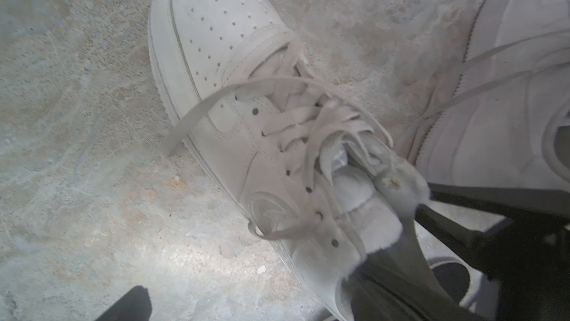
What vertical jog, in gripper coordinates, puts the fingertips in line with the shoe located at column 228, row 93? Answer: Move 6.3 cm up.
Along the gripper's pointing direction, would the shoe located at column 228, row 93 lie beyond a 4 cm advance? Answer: Yes
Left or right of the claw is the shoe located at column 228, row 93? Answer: Left, as far as I can tell.
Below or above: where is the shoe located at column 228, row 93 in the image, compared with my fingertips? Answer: In the image, the shoe located at column 228, row 93 is above the fingertips.
